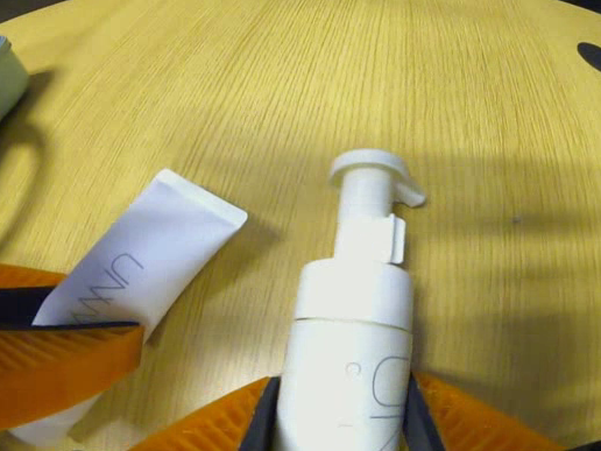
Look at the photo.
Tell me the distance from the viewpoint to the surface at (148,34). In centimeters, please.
around 30.8cm
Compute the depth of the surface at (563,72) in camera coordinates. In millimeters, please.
around 226mm
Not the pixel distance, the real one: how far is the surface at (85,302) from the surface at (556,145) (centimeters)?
around 27.5cm
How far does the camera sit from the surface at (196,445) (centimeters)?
around 9.2cm
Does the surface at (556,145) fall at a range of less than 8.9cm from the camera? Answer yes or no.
no
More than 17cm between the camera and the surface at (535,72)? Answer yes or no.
yes
